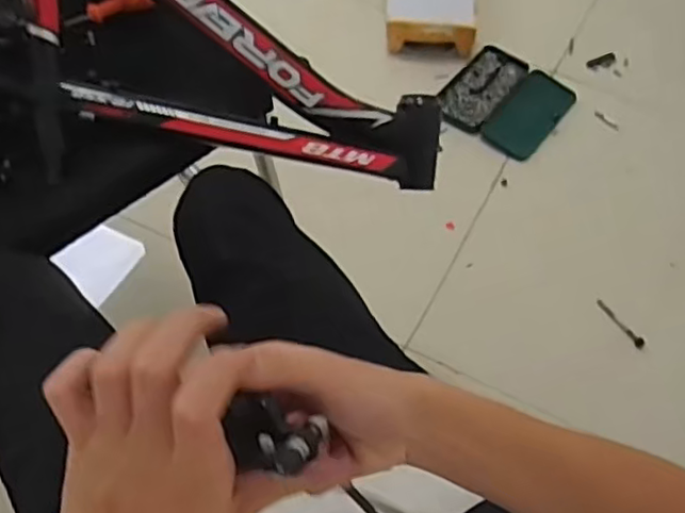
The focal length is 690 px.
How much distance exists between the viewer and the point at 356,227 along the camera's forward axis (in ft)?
4.299

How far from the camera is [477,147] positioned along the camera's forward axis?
55.47 inches

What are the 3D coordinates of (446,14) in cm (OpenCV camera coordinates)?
(23.5, -52.2, 155.6)

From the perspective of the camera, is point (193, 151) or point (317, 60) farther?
point (317, 60)

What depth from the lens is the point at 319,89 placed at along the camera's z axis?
0.865 metres

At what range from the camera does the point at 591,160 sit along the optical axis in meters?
1.394

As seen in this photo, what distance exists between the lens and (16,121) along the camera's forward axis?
0.840 m

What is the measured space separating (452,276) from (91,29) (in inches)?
27.41

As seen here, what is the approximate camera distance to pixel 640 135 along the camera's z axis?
1.428 metres

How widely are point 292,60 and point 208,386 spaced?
2.072 ft

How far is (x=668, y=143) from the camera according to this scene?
1.423 meters

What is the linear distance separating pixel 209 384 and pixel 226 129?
60.0 cm

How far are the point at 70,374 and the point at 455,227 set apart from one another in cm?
105.8

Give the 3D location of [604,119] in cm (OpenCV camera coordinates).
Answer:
(55.7, -28.2, 145.7)

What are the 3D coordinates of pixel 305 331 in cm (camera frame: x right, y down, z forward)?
(-3.1, 6.8, 60.7)

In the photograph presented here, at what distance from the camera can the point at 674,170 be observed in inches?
54.77

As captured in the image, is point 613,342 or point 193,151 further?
point 613,342

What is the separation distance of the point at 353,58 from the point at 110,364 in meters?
1.427

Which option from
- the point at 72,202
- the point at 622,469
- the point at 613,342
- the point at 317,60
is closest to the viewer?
the point at 622,469

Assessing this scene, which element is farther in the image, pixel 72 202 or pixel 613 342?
pixel 613 342

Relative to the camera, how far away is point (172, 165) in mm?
847

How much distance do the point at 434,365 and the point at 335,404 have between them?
84.5 centimetres

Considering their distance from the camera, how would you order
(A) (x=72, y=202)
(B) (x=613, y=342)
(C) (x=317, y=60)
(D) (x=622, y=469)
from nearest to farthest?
(D) (x=622, y=469)
(A) (x=72, y=202)
(B) (x=613, y=342)
(C) (x=317, y=60)
